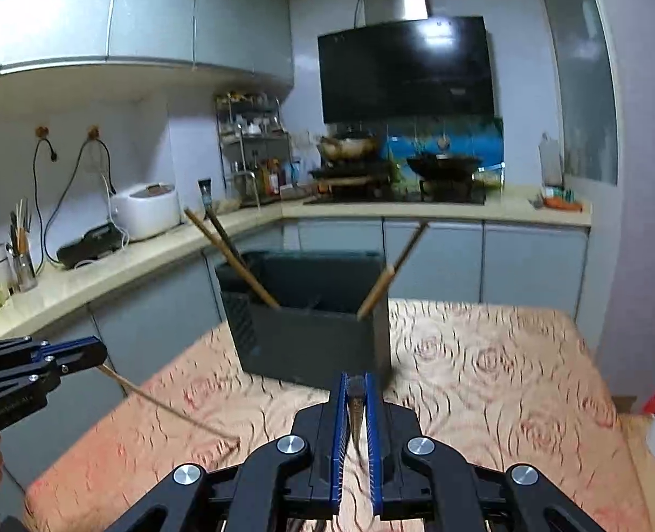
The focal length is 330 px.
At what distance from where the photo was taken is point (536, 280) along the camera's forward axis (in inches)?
39.51

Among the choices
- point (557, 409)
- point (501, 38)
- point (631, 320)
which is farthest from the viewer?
point (501, 38)

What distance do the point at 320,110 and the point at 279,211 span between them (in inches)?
30.33

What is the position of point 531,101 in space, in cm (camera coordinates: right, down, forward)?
(95.0, -82.9, 123.7)

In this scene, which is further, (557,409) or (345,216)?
(345,216)

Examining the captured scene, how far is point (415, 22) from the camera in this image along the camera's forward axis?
1248mm

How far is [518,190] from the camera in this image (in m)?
1.402

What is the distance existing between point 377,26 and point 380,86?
0.343 m

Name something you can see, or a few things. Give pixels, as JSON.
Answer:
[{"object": "bamboo chopstick", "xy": [168, 408]}, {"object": "dark chopstick", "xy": [356, 416]}]

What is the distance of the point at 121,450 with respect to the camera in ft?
1.017

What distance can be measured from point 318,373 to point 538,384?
287mm

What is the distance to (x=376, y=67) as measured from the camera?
141.9cm

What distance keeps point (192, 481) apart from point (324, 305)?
0.355 meters

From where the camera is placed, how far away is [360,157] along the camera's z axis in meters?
1.398

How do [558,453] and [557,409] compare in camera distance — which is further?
[557,409]

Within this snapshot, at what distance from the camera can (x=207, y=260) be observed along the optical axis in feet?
3.420

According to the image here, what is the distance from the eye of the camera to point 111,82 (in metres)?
0.942

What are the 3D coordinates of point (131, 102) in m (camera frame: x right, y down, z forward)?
(-0.969, -0.820, 1.276)
